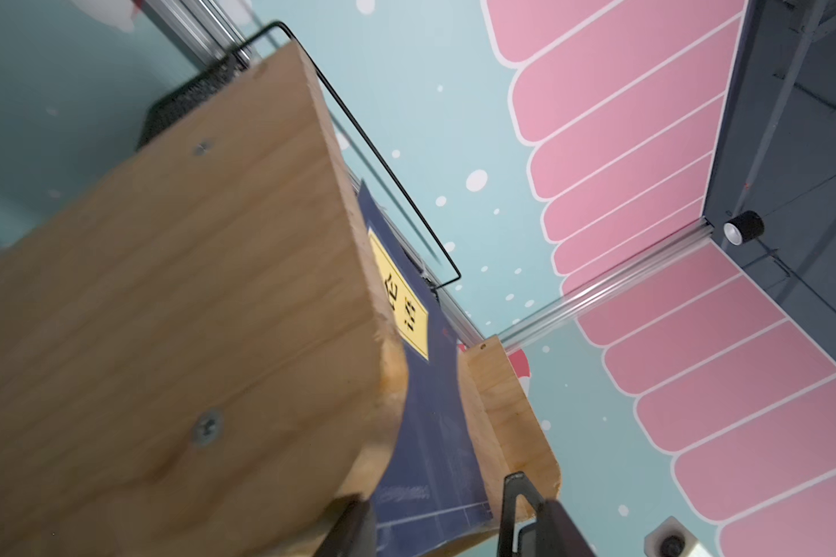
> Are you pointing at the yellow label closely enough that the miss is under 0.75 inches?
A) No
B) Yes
A
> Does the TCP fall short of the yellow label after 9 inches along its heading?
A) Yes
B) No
B
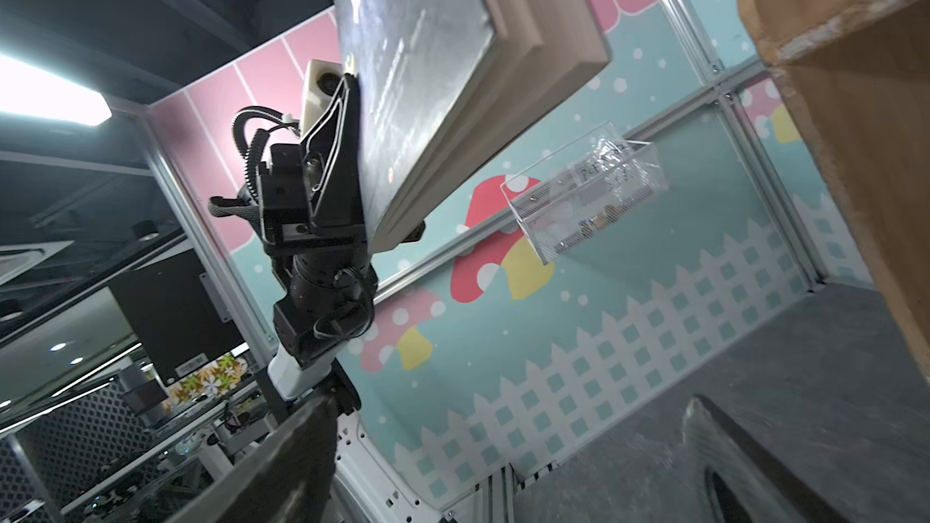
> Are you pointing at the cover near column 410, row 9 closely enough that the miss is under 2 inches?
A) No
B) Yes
A
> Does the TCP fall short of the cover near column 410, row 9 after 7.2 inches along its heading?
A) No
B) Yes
A
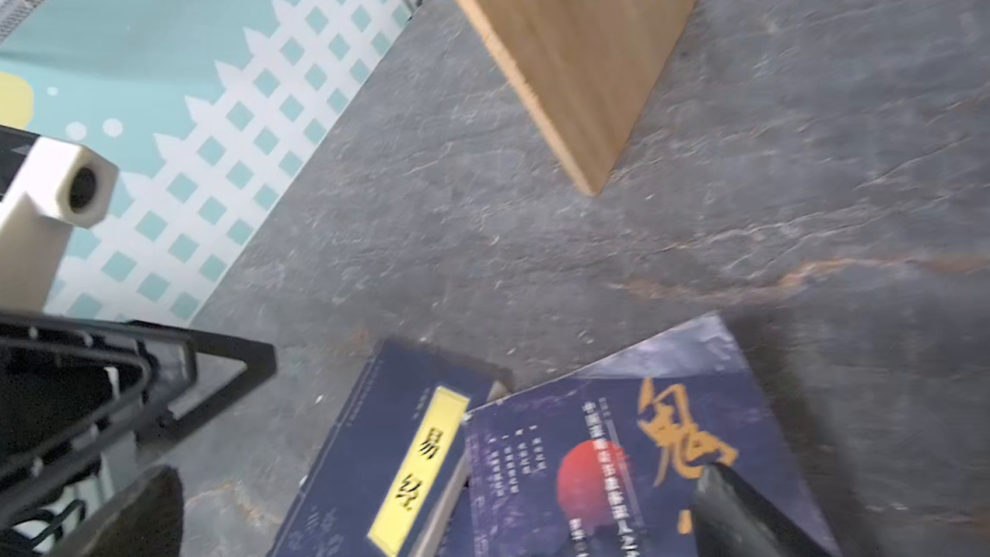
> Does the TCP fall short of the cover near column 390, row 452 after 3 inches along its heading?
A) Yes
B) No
A
